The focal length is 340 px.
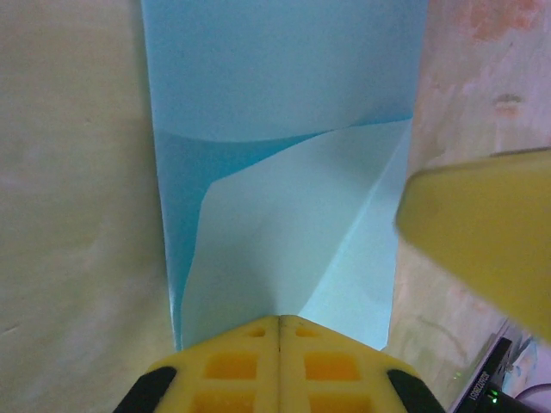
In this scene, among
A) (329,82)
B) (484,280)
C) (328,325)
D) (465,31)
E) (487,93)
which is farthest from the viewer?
(487,93)

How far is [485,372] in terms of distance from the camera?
0.342 meters

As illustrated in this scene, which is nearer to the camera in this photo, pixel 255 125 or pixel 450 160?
pixel 255 125

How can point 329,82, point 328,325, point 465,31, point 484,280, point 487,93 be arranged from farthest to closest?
point 487,93, point 465,31, point 328,325, point 329,82, point 484,280

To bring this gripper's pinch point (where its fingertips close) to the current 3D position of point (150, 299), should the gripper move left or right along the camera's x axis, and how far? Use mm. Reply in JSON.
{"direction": "left", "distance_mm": 26}

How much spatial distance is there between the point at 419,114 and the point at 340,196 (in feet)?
0.181

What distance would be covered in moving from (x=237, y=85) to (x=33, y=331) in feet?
0.184

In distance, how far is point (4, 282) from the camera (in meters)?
0.049

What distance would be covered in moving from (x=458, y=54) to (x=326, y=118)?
0.092 metres

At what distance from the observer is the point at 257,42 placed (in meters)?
0.069

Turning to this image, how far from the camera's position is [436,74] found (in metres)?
0.130

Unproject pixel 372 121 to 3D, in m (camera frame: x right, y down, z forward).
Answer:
(0.029, -0.026, 0.102)

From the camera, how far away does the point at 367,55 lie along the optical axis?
0.308 feet

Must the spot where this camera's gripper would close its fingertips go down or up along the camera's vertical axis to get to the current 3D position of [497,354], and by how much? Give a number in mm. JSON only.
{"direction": "down", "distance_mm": 132}

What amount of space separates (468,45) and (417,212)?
11.6cm

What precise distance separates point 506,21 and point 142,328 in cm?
21.6

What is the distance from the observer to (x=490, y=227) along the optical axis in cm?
6.1

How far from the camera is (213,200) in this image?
0.233ft

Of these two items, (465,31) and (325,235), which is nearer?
(325,235)

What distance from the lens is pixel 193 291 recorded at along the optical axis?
0.072 m

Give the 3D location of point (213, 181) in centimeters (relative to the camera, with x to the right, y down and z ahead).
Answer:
(-1.3, -0.5, 7.0)

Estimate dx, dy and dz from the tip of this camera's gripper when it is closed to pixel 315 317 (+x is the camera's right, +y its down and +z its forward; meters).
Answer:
(0.011, 0.005, 0.009)

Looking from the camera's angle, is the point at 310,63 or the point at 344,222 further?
the point at 344,222

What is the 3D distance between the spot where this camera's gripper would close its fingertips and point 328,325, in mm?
23

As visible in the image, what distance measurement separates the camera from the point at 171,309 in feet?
0.229

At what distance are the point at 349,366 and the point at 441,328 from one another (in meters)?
0.171

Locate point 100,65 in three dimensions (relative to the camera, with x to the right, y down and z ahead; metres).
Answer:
(-0.027, -0.022, 0.052)
